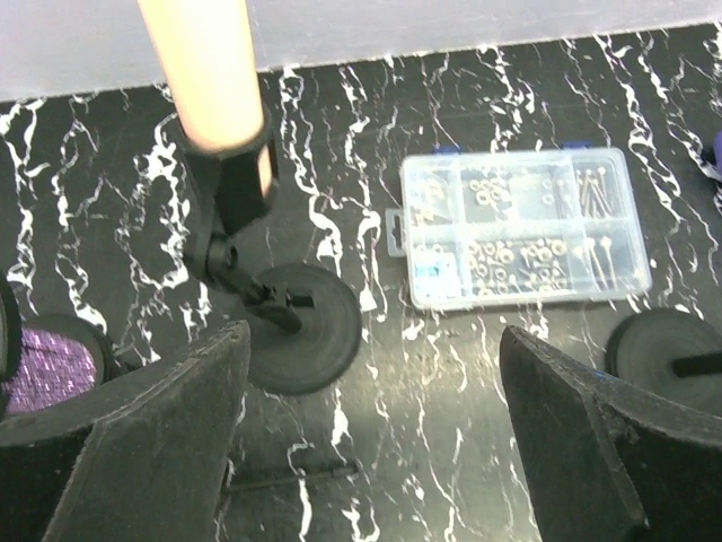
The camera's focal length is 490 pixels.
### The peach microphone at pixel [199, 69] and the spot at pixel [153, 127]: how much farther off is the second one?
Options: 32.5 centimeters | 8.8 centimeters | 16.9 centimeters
32.5 centimeters

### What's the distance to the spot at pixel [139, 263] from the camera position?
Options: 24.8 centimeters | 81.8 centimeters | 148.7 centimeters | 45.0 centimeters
45.0 centimeters

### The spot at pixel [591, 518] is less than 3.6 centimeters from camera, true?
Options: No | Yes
No

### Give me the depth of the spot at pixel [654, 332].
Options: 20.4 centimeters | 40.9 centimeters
40.9 centimeters

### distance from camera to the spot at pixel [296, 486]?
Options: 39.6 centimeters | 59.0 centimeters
39.6 centimeters

